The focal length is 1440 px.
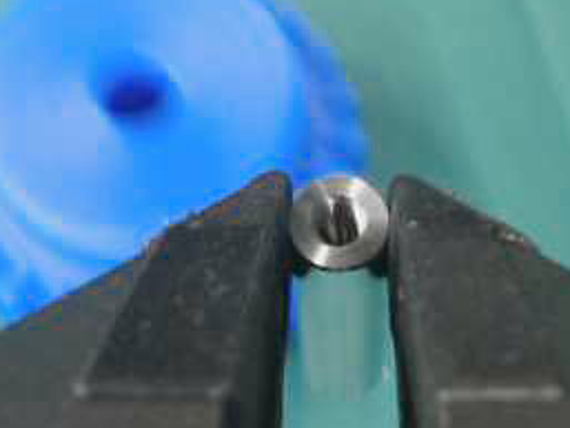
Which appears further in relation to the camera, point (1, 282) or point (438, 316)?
point (1, 282)

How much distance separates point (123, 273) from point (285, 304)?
33 mm

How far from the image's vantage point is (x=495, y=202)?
0.964 ft

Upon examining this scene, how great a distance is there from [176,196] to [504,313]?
141mm

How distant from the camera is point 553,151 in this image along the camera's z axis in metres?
0.299

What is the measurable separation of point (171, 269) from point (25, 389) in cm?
2.6

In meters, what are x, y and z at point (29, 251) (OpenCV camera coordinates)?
(-0.045, 0.007, 0.256)

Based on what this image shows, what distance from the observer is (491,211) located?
0.293 metres

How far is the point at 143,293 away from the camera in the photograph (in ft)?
0.375

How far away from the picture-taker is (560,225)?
0.956ft

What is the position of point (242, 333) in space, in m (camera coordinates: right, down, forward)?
(-0.003, 0.009, 0.109)

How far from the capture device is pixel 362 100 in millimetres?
306

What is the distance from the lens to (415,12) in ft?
1.036

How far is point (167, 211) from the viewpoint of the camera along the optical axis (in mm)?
246

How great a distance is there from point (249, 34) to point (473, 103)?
0.064m

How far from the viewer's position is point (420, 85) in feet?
1.008

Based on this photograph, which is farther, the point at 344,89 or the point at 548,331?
the point at 344,89

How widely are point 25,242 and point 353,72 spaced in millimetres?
88

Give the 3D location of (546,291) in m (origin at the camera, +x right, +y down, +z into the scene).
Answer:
(0.021, 0.006, 0.116)

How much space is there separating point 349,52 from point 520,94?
3.8 centimetres

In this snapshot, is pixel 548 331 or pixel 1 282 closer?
pixel 548 331
